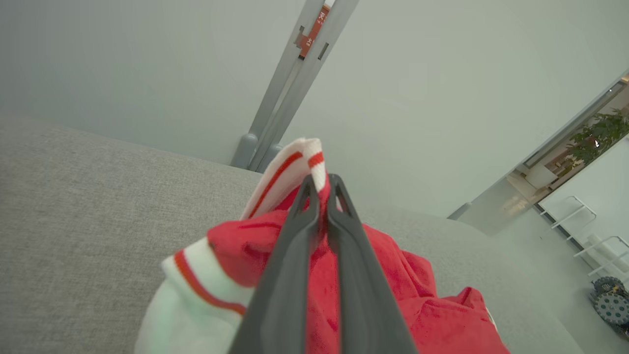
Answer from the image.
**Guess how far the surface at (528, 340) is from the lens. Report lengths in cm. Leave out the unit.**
31.2

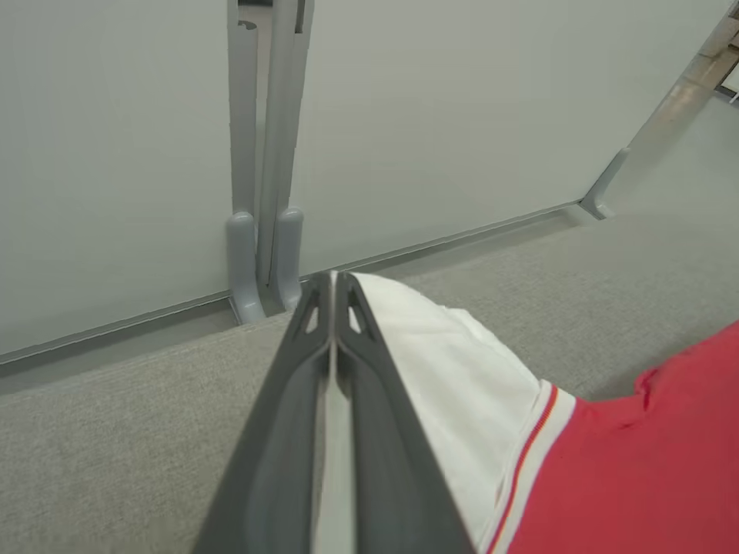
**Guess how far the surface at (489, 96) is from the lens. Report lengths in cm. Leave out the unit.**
58.6

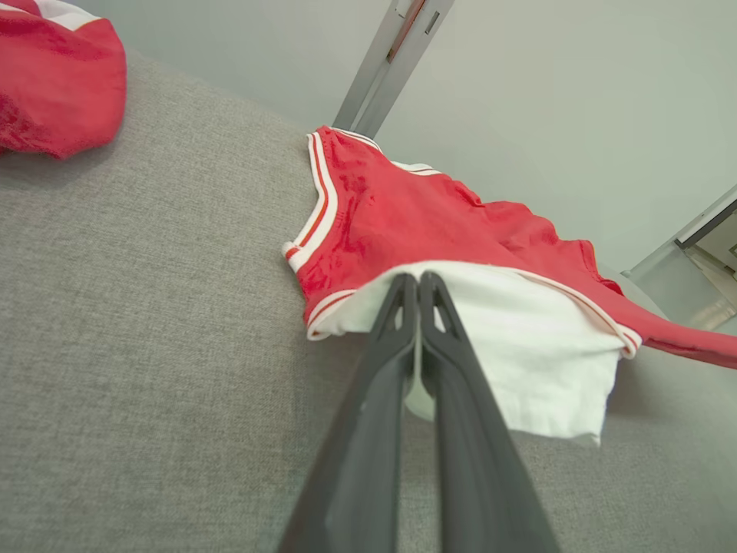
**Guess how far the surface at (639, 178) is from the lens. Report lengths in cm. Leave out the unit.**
84.8

